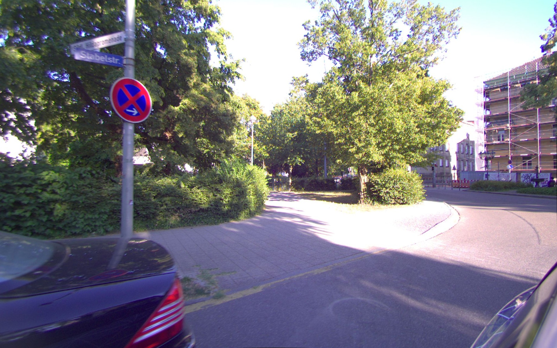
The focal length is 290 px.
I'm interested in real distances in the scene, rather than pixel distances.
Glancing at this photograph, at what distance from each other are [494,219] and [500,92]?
44091 mm

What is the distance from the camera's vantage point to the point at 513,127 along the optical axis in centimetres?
4133

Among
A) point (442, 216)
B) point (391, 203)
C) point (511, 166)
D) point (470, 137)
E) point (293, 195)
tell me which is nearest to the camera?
point (442, 216)

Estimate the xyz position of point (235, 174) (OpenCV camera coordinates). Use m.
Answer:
(-1.42, 0.13, 10.29)

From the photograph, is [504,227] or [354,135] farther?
[354,135]

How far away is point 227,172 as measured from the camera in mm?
9985

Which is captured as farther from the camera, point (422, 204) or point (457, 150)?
point (457, 150)

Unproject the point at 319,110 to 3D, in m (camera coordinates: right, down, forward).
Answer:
(2.22, -2.85, 14.16)

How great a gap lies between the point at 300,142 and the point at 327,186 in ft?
28.3

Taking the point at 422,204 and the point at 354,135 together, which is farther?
the point at 422,204

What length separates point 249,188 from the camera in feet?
35.2

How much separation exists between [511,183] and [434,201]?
20851 mm

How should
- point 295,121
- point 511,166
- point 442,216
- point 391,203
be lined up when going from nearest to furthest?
point 442,216, point 391,203, point 295,121, point 511,166

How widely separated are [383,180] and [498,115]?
4176 centimetres

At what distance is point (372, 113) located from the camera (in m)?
11.6

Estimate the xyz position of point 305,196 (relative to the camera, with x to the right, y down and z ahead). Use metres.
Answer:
(2.14, 1.72, 19.97)

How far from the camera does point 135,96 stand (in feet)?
13.2

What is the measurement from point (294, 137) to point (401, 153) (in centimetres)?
1473

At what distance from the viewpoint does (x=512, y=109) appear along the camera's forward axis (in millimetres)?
40550

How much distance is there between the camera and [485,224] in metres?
8.95

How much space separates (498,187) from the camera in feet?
91.5

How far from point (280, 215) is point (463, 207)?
9.42 m

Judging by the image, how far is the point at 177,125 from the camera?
935 centimetres
